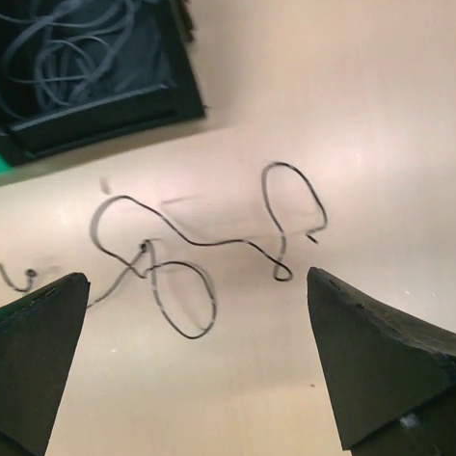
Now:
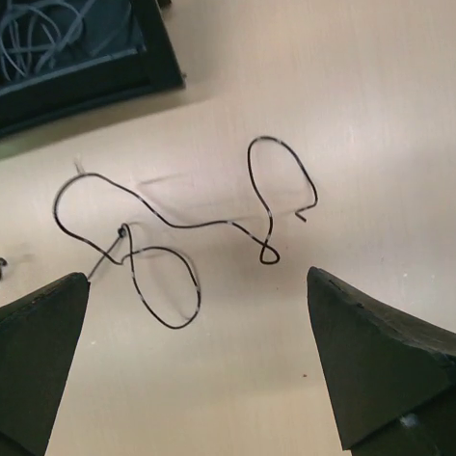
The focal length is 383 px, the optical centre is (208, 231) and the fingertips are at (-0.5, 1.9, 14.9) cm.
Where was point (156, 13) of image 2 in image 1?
[182, 49]
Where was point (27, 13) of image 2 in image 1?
[62, 47]
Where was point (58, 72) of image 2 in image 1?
[94, 103]
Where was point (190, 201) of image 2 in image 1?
[208, 221]
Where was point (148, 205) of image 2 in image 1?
[170, 224]
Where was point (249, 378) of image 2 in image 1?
[258, 382]
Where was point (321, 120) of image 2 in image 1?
[330, 147]
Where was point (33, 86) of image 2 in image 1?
[70, 115]
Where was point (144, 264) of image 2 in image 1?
[164, 277]
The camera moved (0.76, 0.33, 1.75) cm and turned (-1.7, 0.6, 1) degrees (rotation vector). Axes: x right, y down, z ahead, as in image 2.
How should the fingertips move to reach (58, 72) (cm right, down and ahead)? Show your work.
In image 1: (94, 103)
Lens distortion: small
With the camera's turn undone = (94, 103) rotated by (1.7, -0.6, -1) degrees = (86, 92)
Parallax in x = 86 - 58 = 28 px
Pixels from centre = 86 - 208 = -122 px
Depth = (focal length × move right - pixels from centre × move ahead) / parallax = (383 × 0.76 - (-122) × 1.75) / 28 = (291.08 - (-213.5)) / 28 = 504.58 / 28 = 18.0 cm
Right of the camera ≈ -7.2 cm
Down from the camera ≈ -7.5 cm
From the fingertips = (right, down, depth) - fingertips = (-7.2, -7.5, 18.0) - (-0.5, 1.9, 14.9) = (-6.7, -9.4, 3.1) cm
Between the fingers? no
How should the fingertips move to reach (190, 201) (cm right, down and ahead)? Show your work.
In image 1: (208, 221)
Lens distortion: small
With the camera's turn undone = (208, 221) rotated by (1.7, -0.6, -1) degrees = (204, 210)
Parallax in x = 204 - 190 = 14 px
Pixels from centre = 204 - 208 = -4 px
Depth = (focal length × move right - pixels from centre × move ahead) / parallax = (383 × 0.76 - (-4) × 1.75) / 14 = (291.08 - (-7)) / 14 = 298.08 / 14 = 21.3 cm
Right of the camera = (x - centre x) × depth / focal length = (190 - 208) × 21.3 / 383 = -1.0 cm
Down from the camera = (y - centre y) × depth / focal length = (201 - 231) × 21.3 / 383 = -1.7 cm
From the fingertips = (right, down, depth) - fingertips = (-1.0, -1.7, 21.3) - (-0.5, 1.9, 14.9) = (-0.5, -3.6, 6.4) cm
Between the fingers? no
